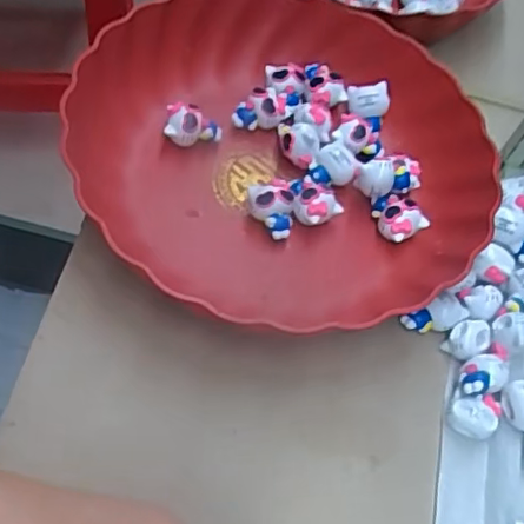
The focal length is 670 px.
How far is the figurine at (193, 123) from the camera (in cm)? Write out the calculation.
Endpoints: (162, 131), (222, 131)
Real size ≈ 3.7 cm
Size in the image = 222 - 162 = 60 px
Depth = focal length × real size / size in the image = 670 × 3.7 / 60 = 41.3 cm
